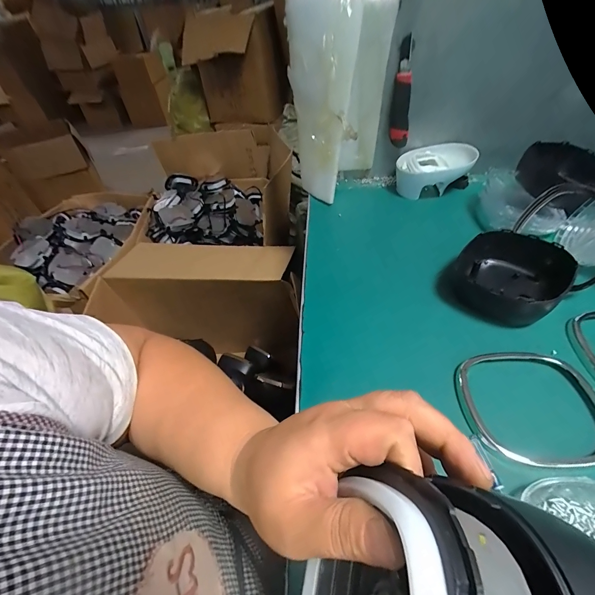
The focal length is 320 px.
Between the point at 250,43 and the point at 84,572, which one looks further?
the point at 250,43

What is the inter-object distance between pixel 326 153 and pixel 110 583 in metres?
0.700

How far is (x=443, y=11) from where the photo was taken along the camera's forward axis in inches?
22.90

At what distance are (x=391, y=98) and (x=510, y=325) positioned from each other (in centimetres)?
51.3

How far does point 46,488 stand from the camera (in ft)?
0.553

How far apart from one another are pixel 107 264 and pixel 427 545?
4.432 feet

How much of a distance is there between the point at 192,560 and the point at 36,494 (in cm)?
11.8

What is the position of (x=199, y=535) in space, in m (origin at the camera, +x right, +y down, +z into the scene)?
(-0.074, 0.181, 0.240)

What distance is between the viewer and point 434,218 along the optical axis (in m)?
0.711

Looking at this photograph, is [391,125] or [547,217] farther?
[391,125]

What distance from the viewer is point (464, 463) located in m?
0.151

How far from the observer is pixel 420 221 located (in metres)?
0.717

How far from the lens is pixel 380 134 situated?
0.714 metres

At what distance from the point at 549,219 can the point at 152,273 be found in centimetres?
102.1

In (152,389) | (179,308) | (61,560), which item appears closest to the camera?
(61,560)

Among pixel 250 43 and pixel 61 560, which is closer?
pixel 61 560

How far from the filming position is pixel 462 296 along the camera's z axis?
47.1cm

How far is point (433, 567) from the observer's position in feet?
0.345

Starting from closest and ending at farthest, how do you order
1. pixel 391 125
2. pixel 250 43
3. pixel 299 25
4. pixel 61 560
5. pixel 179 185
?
pixel 61 560
pixel 299 25
pixel 391 125
pixel 179 185
pixel 250 43

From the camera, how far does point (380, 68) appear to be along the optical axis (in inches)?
24.49

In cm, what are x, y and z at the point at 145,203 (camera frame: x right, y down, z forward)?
(-73.3, -45.3, 152.0)

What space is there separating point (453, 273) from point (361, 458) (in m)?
0.405

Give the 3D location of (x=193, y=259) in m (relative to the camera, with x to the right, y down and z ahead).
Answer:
(-0.334, -0.124, 1.016)
